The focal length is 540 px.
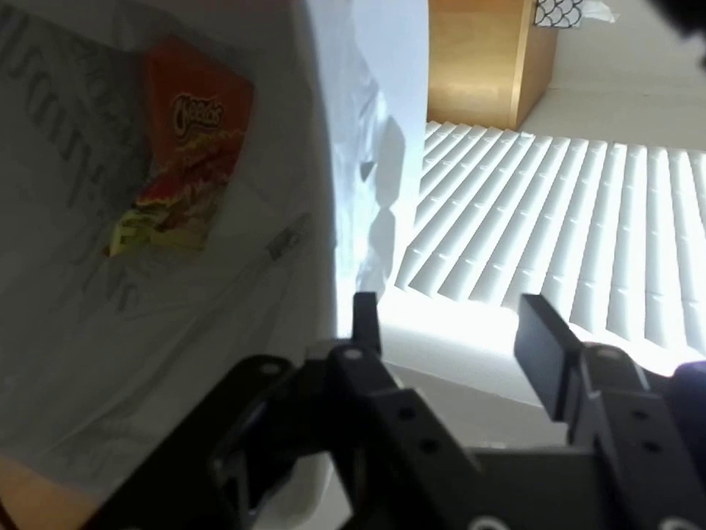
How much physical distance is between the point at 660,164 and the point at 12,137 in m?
1.266

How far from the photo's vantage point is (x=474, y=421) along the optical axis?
0.604 m

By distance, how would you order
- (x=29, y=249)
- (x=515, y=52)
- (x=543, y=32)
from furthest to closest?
(x=543, y=32) > (x=515, y=52) > (x=29, y=249)

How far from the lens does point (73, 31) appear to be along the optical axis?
263mm

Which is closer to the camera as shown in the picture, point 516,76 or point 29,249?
point 29,249

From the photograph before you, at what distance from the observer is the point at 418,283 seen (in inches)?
30.85

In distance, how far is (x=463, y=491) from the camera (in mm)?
75

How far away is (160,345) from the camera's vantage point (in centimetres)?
33.2

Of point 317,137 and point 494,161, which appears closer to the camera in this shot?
point 317,137

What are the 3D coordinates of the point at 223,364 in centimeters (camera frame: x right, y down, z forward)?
(-7.5, 5.8, 31.4)

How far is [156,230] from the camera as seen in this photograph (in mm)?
312

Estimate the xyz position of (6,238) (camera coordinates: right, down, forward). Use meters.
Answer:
(-0.174, -0.013, 0.270)

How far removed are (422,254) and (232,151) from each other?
0.525m

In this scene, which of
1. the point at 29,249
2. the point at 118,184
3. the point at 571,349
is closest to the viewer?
the point at 571,349

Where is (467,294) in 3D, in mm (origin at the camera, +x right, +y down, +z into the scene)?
(159, 41, 753)

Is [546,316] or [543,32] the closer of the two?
[546,316]

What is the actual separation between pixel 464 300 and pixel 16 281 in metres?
0.563

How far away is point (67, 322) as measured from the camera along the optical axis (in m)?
0.319

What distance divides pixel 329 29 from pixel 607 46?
230.4cm

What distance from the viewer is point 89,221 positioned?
306 mm

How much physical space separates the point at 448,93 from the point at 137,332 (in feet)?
4.868

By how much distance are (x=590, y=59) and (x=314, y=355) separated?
2351mm

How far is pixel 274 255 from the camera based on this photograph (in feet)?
1.284
